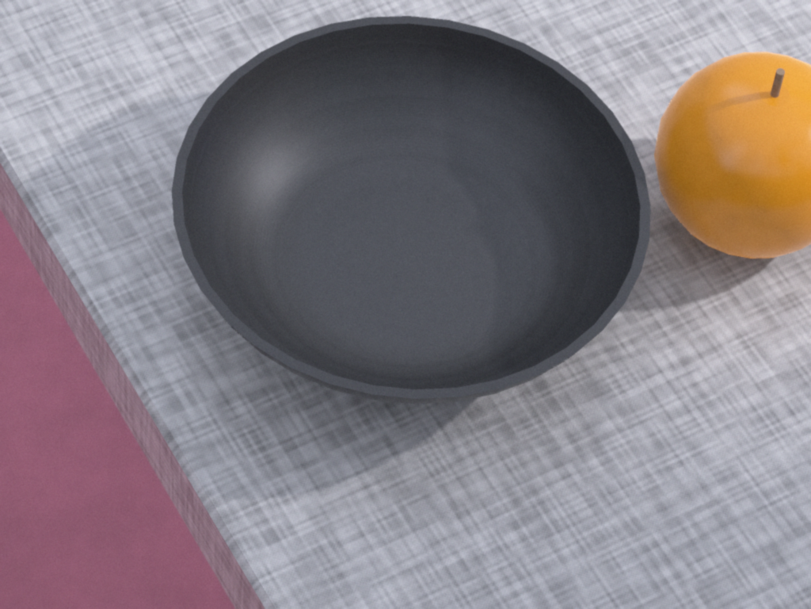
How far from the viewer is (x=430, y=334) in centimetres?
85.4

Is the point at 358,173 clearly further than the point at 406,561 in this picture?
Yes

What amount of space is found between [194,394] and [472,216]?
102 mm

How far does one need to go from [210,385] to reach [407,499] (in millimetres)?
66

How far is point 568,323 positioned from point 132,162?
5.64 inches

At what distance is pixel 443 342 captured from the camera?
85.2cm

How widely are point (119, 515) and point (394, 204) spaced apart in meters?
0.788

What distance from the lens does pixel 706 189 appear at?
847mm

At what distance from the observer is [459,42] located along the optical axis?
884mm

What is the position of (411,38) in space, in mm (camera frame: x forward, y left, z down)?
(885, -2, -79)

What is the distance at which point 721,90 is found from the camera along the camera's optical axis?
0.850 metres

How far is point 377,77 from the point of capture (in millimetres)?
888

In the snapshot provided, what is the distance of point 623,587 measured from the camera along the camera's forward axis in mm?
814

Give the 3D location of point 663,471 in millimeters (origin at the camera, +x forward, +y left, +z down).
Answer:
(837, -73, 47)

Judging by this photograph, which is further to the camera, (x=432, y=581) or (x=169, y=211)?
(x=169, y=211)

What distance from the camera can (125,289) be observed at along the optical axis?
2.823 ft

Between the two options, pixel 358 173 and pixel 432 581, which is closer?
pixel 432 581

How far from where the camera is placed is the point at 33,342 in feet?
5.581

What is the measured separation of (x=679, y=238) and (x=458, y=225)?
67 millimetres

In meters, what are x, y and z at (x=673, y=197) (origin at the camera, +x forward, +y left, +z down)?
(0.860, -0.078, -0.031)

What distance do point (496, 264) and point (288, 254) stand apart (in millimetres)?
61
